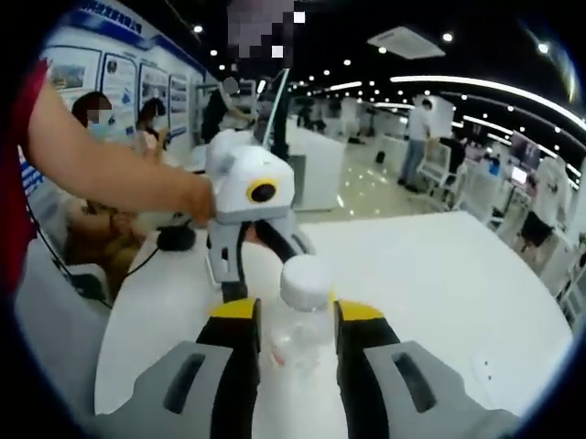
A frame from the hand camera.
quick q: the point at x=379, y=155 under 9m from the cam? Yes.
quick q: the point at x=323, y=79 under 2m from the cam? No.
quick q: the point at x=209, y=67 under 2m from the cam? No.
